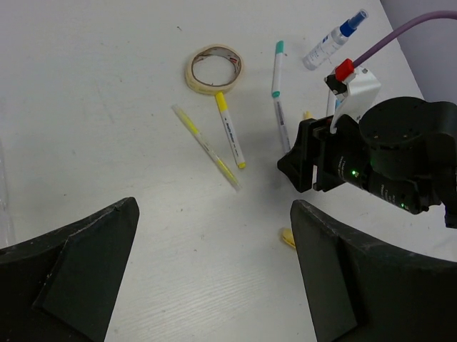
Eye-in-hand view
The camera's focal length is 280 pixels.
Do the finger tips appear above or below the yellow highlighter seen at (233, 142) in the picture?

Below

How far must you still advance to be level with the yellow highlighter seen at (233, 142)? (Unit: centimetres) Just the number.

22.2

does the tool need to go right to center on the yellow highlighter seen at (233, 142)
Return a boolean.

True

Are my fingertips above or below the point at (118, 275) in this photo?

Above

